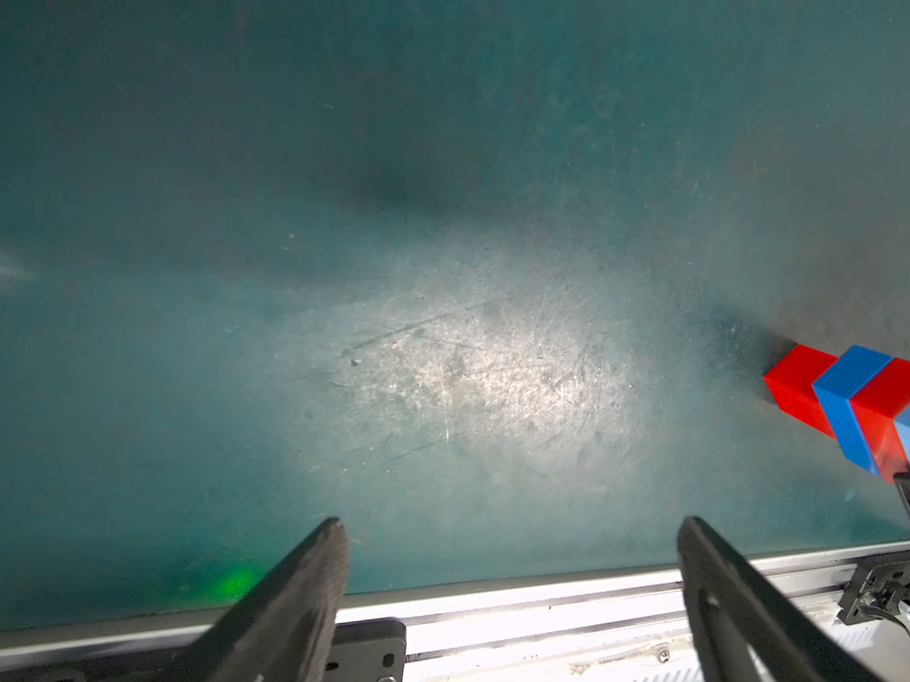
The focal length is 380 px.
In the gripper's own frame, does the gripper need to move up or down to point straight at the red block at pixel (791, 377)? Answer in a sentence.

In the tool frame, the vertical direction toward the red block at pixel (791, 377) is down.

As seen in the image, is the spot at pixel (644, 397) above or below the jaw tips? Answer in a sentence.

The spot at pixel (644, 397) appears above the jaw tips in the image.

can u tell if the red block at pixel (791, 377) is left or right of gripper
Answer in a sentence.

Horizontally, the red block at pixel (791, 377) is offset from the gripper to the right.

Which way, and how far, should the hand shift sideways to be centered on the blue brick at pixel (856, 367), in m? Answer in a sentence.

To line the gripper up with the blue brick at pixel (856, 367), it needs to move 0.176 metres to the right.

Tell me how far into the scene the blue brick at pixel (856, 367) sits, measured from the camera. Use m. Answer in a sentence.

The camera is separated from the blue brick at pixel (856, 367) by 0.196 metres.

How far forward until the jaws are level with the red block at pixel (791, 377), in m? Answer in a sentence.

The remaining forward travel before the fingers are even with the red block at pixel (791, 377) is 0.131 metres.

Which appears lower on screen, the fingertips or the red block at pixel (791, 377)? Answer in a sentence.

The fingertips are lower in the picture.

